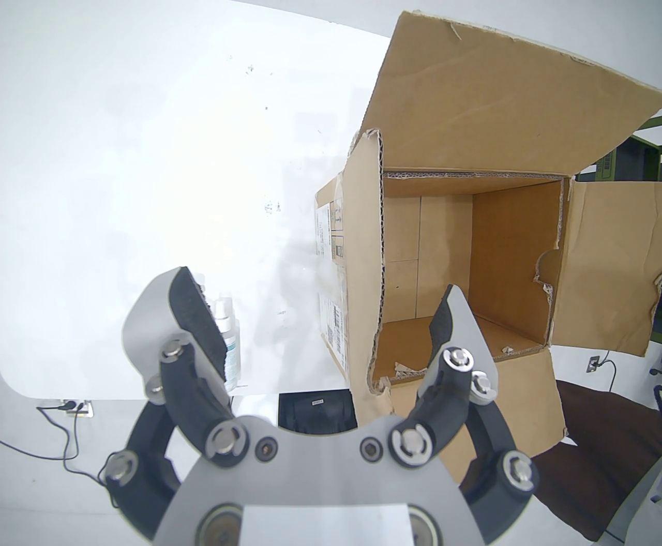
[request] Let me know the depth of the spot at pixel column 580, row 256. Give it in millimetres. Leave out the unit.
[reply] 319
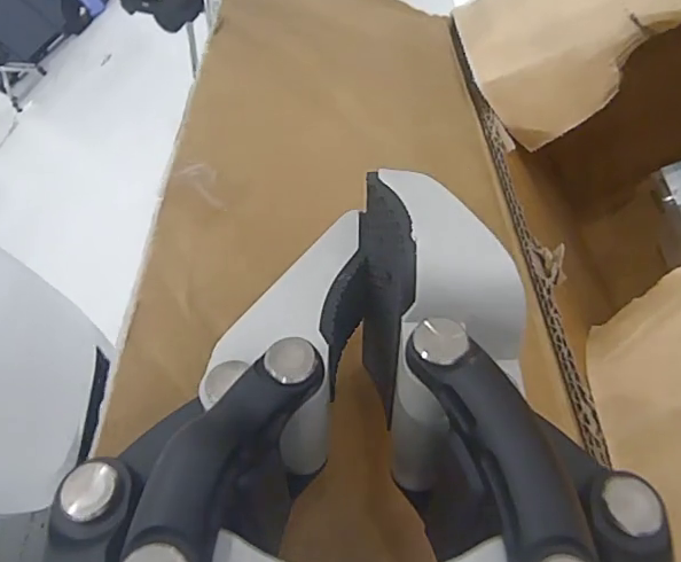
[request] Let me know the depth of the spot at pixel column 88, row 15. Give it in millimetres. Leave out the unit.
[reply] 4662
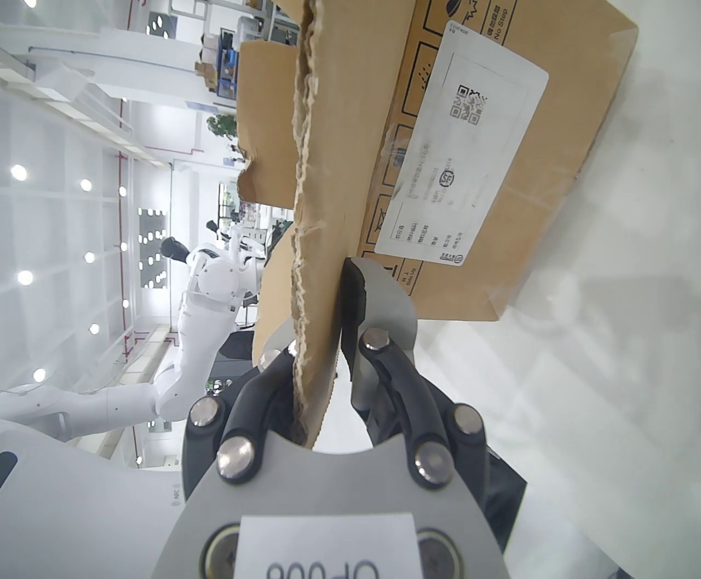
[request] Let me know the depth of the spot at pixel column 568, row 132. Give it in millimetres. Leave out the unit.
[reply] 165
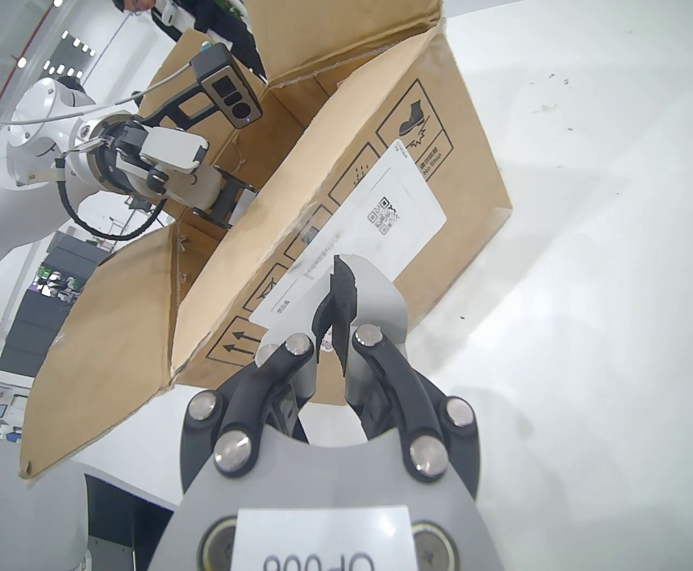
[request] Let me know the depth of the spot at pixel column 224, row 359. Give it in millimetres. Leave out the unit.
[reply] 155
